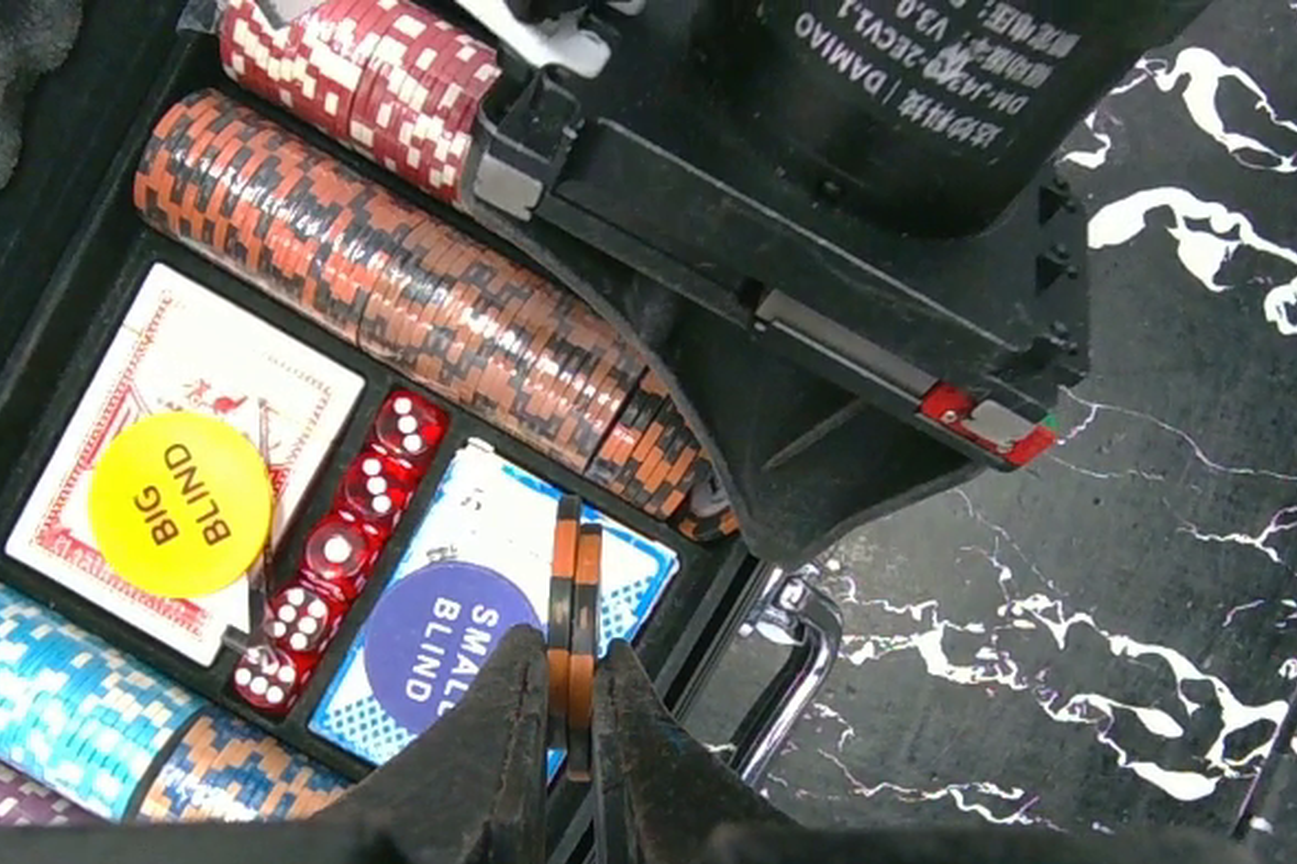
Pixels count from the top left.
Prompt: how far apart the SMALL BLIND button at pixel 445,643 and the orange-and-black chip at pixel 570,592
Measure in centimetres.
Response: Around 11.9 cm.

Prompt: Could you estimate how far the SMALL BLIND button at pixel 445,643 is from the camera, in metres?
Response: Around 0.246 m.

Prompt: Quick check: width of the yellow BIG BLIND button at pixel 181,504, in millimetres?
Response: Around 50 mm.

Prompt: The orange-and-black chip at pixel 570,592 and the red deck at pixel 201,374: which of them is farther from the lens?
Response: The red deck.

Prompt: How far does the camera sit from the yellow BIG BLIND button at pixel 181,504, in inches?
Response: Around 9.7 in.

